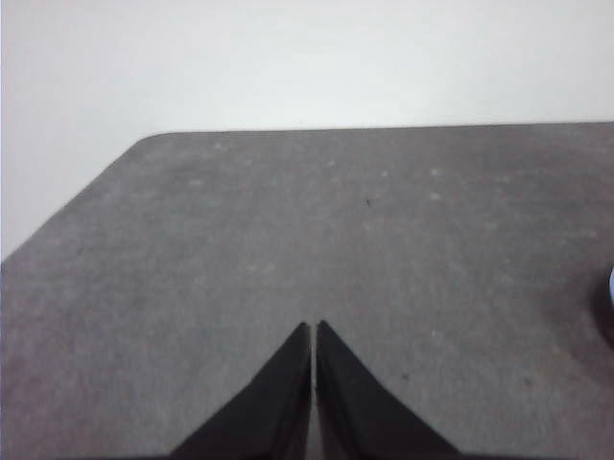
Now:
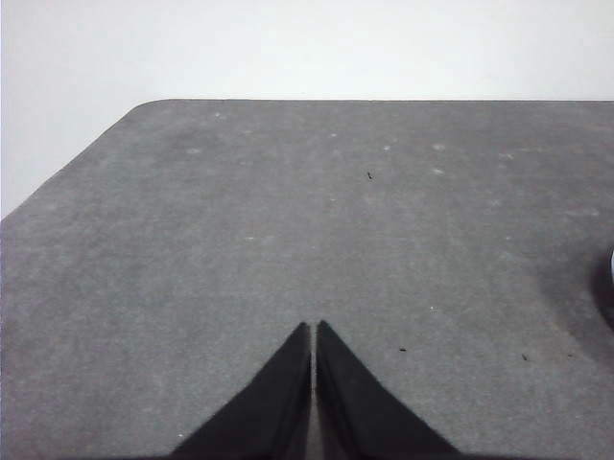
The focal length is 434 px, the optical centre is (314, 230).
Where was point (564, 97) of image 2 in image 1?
[558, 119]
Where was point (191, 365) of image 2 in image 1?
[194, 398]
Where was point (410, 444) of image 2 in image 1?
on the gripper
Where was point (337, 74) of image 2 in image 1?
[334, 104]
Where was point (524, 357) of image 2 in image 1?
[526, 381]
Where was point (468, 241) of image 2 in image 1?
[467, 265]
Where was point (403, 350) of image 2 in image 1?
[405, 377]
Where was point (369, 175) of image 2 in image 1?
[368, 202]
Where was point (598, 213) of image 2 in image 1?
[595, 234]
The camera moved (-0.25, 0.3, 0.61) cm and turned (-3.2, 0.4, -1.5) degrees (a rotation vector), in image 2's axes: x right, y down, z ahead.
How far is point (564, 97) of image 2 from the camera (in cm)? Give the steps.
Same point in image 1: (558, 119)
Lens distortion: small
Without the rotation = (558, 119) rotated by (3.2, -0.4, 1.5) degrees = (561, 100)
Shift in x = 561 - 564 = -3 px, too small to triangulate
Depth: about 69.0 cm
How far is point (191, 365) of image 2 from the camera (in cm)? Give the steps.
Same point in image 1: (194, 398)
Lens distortion: small
Without the rotation = (194, 398) rotated by (3.2, -0.4, 1.5) degrees = (189, 368)
Shift in y = 368 - 365 = 3 px, too small to triangulate
Depth: about 25.8 cm
